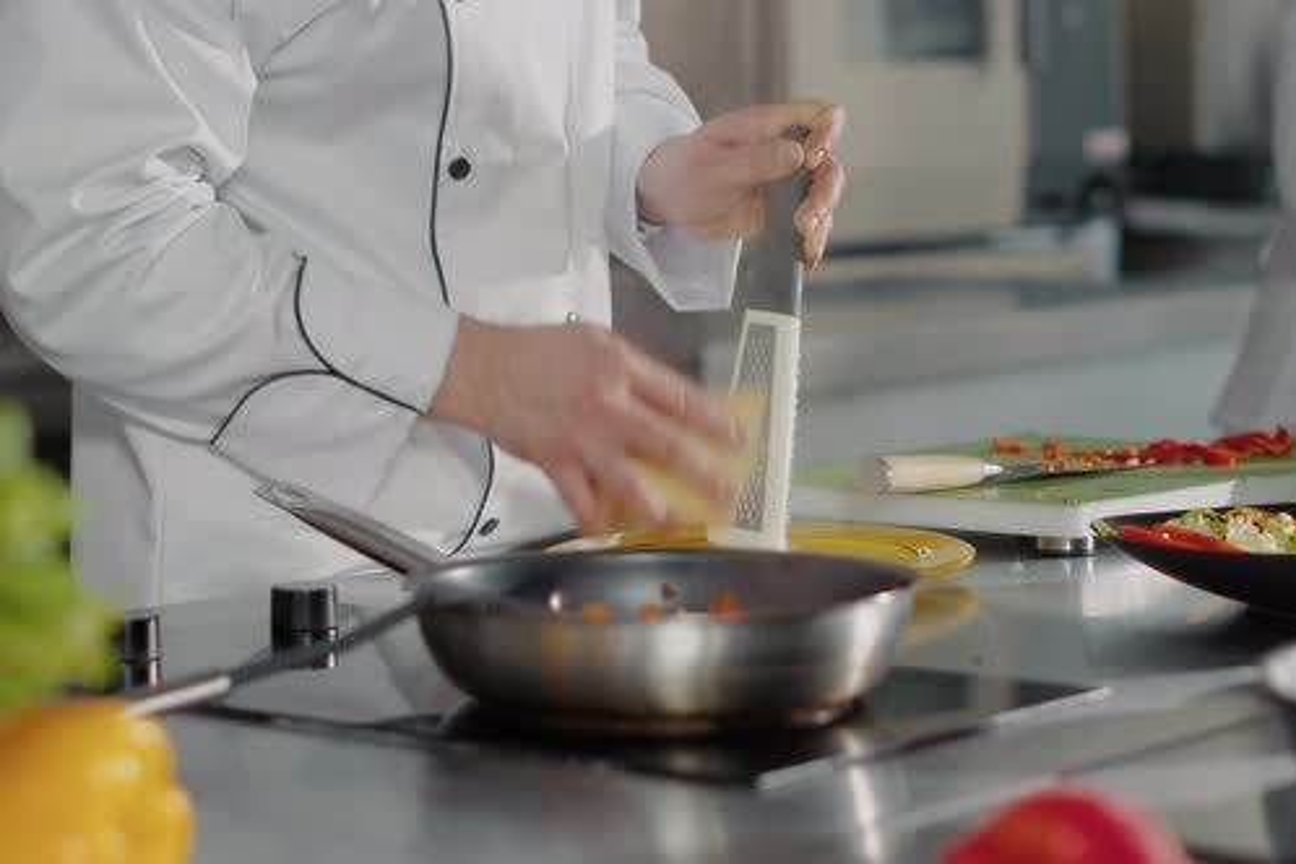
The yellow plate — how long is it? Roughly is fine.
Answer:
1 ft
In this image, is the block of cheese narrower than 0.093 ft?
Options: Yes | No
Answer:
No
